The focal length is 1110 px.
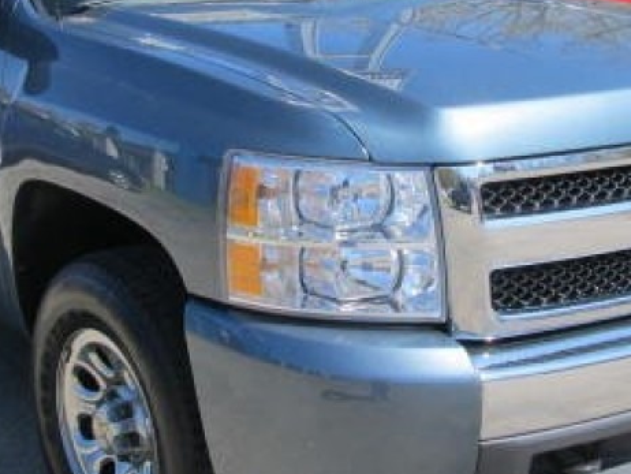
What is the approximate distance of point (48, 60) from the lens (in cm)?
285

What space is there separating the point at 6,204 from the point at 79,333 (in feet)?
1.55

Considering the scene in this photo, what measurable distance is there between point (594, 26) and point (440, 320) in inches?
45.4

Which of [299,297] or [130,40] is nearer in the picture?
[299,297]

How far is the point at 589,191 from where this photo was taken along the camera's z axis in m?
2.30

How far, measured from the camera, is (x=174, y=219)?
2.36m

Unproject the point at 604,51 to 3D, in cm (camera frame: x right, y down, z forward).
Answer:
(68, -44, 262)

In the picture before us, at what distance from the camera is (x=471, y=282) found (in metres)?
2.18

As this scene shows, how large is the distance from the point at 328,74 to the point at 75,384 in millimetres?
1126

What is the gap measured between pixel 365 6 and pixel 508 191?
110 centimetres

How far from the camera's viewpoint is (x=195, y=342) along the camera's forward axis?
2.30 m

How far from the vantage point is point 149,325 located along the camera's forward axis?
2.47 metres

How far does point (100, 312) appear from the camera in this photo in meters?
2.61

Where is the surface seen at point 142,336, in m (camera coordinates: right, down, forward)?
(-0.38, 0.22, 2.47)

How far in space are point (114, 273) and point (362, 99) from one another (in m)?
0.77

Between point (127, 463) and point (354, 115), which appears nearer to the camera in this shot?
point (354, 115)

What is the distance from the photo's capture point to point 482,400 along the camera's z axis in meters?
2.14

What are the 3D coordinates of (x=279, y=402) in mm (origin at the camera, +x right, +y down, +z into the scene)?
(-71, 318, 2184)

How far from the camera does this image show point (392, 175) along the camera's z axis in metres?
2.15

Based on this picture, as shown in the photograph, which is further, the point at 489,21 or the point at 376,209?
the point at 489,21

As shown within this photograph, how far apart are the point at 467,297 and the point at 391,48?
698 mm
